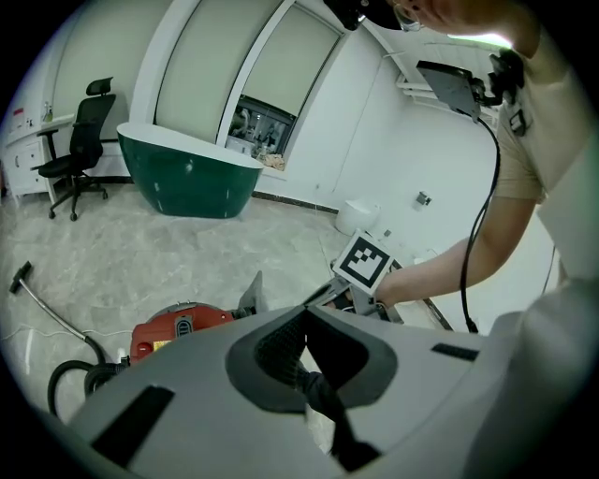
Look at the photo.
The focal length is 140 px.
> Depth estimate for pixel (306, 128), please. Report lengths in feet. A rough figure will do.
5
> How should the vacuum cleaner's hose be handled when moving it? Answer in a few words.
Lift it gently, without kinking it.
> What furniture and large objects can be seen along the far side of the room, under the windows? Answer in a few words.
Office chair, white drawers, green bathtub.
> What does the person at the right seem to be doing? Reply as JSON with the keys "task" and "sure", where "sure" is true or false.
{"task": "reaching down with one arm to hold a device with a square black-and-white marker", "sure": false}
